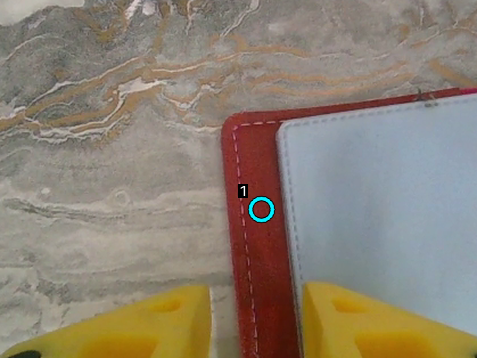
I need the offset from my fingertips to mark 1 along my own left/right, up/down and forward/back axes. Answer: 1 millimeter right; 14 millimeters up; 17 millimeters forward.
